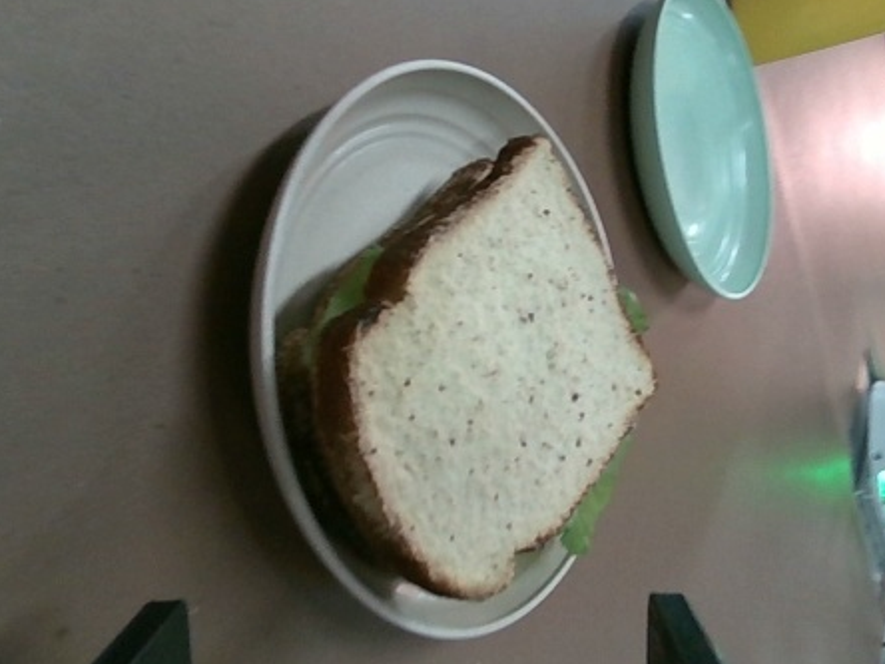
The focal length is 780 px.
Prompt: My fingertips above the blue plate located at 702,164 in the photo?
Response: no

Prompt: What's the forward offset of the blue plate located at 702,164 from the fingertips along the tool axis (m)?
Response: 0.380 metres

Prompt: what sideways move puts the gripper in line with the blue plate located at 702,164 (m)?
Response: right 0.168 metres

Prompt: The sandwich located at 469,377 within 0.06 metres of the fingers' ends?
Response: no

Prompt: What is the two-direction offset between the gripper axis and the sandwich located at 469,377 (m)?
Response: right 0.009 metres; up 0.038 metres

